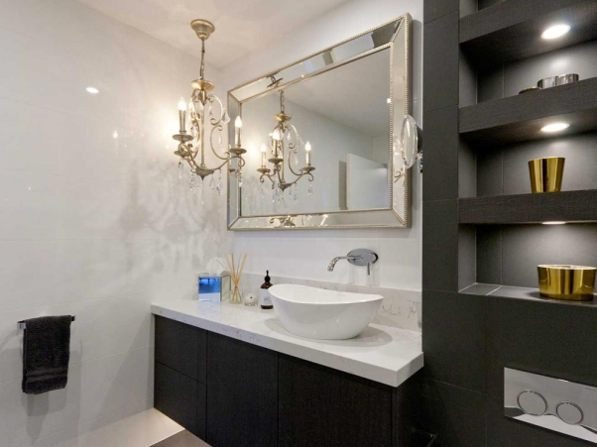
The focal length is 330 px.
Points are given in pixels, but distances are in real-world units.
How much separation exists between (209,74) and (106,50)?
2.22ft

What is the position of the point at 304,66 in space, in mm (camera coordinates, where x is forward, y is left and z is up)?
(1893, -38, 896)

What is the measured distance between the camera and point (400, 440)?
3.52 ft

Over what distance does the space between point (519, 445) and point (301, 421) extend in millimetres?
720

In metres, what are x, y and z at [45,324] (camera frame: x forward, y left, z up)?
(1.57, 1.17, -0.47)

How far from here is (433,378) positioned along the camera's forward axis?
47.6 inches

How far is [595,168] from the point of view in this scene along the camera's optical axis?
1086 mm

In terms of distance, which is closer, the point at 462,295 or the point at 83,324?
the point at 462,295

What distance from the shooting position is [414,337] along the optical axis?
1.39 m

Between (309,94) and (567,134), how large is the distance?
4.04 ft

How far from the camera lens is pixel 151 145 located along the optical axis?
204 cm

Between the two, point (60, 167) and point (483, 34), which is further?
point (60, 167)

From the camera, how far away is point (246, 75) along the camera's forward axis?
225 cm

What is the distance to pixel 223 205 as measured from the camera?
241 centimetres

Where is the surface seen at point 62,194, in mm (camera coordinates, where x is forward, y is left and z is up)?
(1691, 1180, 145)

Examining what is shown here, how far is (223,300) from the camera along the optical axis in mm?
2136

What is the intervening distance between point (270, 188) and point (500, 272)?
131 cm

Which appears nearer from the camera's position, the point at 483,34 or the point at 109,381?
the point at 483,34

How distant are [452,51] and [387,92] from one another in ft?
1.32

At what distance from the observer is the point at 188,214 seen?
2232mm

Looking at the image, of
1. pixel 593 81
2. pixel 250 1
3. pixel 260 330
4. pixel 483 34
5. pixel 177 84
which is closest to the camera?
pixel 593 81

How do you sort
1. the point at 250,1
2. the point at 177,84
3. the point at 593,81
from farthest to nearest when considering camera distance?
the point at 177,84 > the point at 250,1 > the point at 593,81

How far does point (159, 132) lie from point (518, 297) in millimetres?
2040
